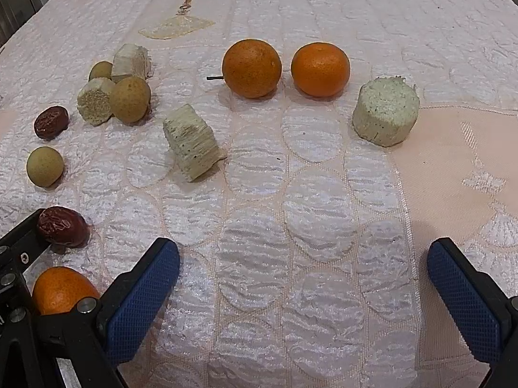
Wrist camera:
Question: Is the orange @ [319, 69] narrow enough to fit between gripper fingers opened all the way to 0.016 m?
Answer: no

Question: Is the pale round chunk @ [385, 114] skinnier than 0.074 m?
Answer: yes

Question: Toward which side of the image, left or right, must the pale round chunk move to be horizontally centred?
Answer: left

